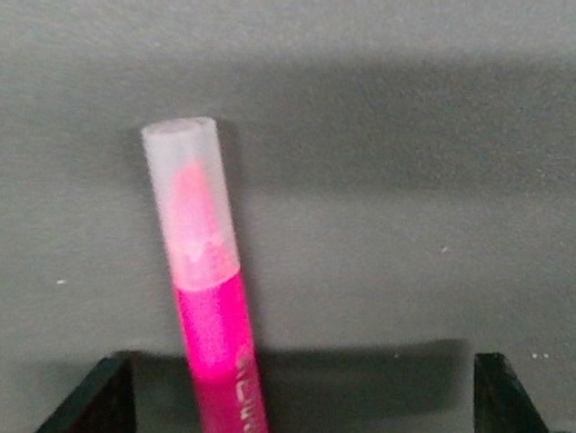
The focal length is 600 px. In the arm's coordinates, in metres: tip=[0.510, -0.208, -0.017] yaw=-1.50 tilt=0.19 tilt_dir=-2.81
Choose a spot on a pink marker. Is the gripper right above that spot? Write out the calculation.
Pink marker: pixel (182, 147)
Spot straight below the gripper: (306, 395)
Offset right in the image ~ -0.023 m
Offset up in the image ~ 0.076 m
Image right, in the arm's axes = (cos(yaw), sin(yaw)) = (cos(-1.50), sin(-1.50)) = (0.071, -0.997)
Image up, in the arm's axes = (-sin(yaw), cos(yaw)) = (0.997, 0.071)
Move = offset right * image right + offset up * image up = -0.023 * (0.071, -0.997) + 0.076 * (0.997, 0.071) = (0.074, 0.028) m
Goal = tip + move = (0.510, -0.208) + (0.074, 0.028) = (0.584, -0.180) m
Distance to move = sqrt(0.074**2 + 0.028**2) = 0.079 m
Lined up (within 0.02 m)? 0.079 >= 0.02, so no
